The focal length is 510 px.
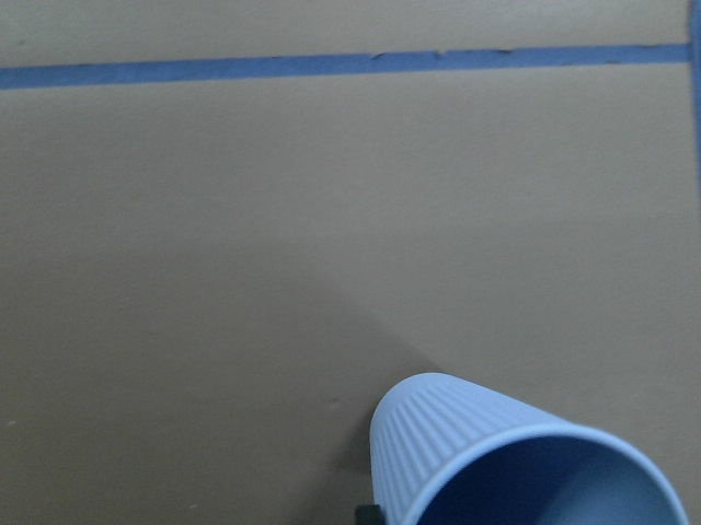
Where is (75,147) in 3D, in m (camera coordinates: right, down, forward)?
(-0.125, -0.054, 0.230)

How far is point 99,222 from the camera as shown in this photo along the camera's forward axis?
0.756 feet

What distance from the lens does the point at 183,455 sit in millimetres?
230

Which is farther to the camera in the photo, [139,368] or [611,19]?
[611,19]

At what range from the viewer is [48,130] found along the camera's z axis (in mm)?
230

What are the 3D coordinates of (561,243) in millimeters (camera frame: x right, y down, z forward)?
(101, -11, 245)

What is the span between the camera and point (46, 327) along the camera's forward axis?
0.23 metres

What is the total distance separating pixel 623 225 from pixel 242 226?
18.3 cm

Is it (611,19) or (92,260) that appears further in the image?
(611,19)

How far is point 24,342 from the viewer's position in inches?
8.91

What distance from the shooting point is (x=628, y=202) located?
24.8 centimetres

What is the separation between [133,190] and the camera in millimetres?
232

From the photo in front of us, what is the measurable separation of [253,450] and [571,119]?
0.22m

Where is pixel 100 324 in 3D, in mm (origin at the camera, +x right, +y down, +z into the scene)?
(-113, 26, 229)

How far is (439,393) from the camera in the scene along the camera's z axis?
212 millimetres

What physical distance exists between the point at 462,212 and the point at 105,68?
0.584 ft

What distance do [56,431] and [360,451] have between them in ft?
0.45

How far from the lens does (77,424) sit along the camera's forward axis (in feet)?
0.74

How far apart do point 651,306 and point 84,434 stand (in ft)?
0.89

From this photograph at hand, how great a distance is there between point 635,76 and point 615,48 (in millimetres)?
17

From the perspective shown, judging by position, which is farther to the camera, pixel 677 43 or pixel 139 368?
pixel 677 43
